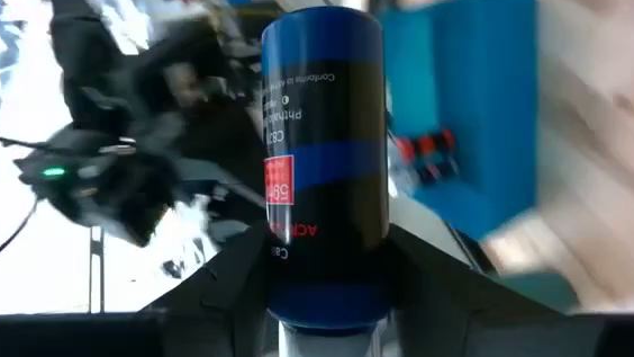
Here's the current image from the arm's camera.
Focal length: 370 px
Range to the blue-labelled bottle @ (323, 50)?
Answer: 0.087 metres, roughly.
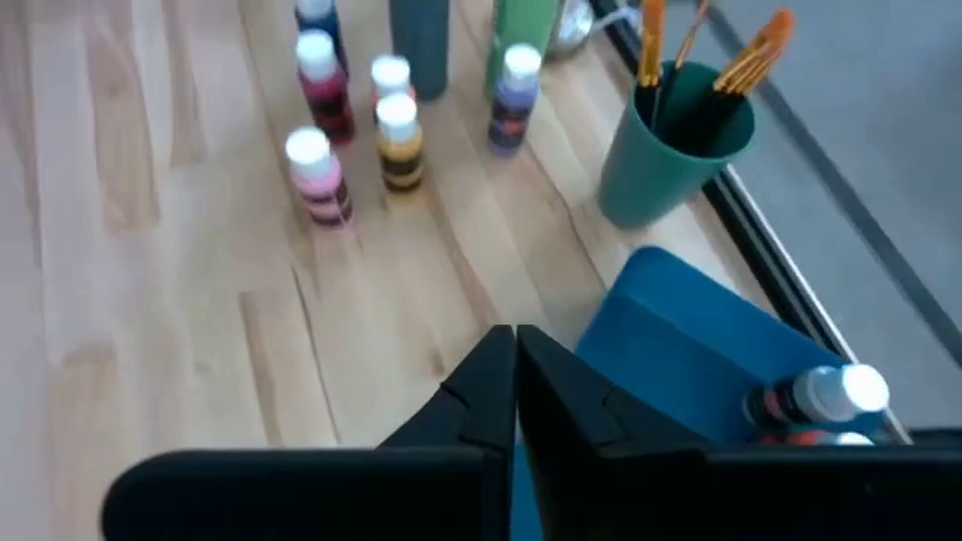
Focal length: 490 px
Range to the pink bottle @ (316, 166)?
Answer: 0.312 metres, roughly.
